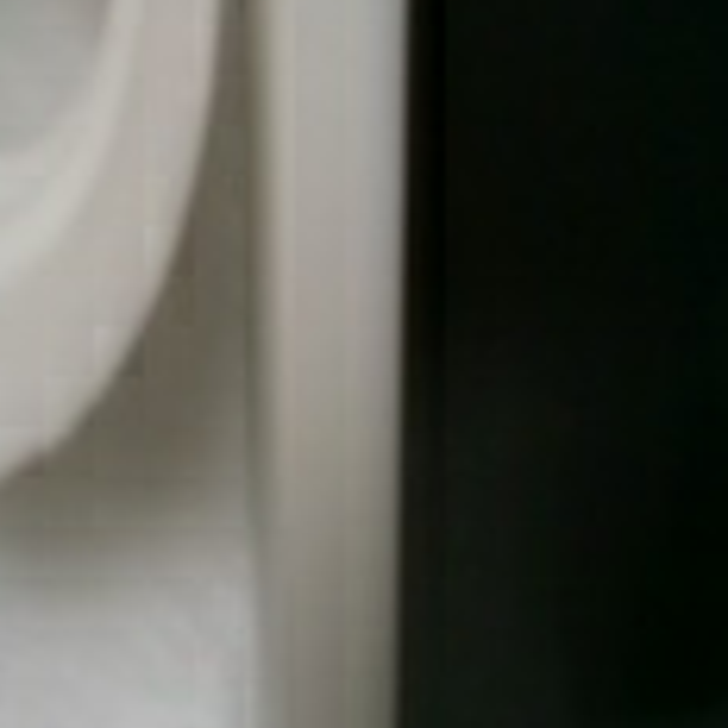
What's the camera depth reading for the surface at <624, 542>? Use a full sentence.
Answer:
Looking through the camera, the surface at <624, 542> is about 9.1 centimetres away.
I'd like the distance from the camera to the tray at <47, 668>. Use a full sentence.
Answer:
The z-distance from the camera to the tray at <47, 668> is 7.6 centimetres.
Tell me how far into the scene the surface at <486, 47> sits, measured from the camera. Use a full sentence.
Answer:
The distance from the camera to the surface at <486, 47> is 8.0 centimetres.
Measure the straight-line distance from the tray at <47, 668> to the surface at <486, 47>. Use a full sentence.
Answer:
The estimated distance from the surface at <486, 47> to the tray at <47, 668> is 4.4 centimetres.
